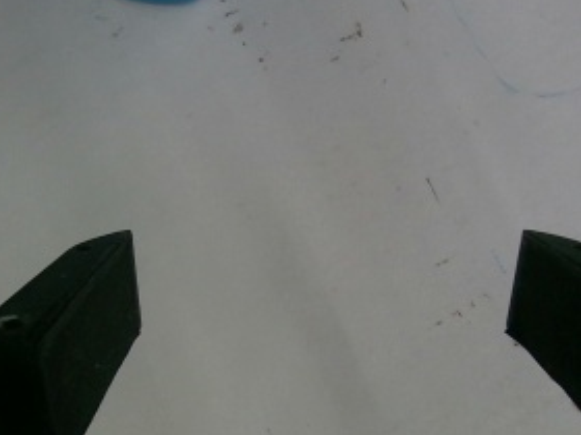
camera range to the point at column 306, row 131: 249 millimeters
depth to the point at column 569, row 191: 249 millimeters
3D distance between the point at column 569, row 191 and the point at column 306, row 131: 148 millimeters
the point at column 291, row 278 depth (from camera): 239 millimeters
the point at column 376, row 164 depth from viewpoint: 248 millimeters
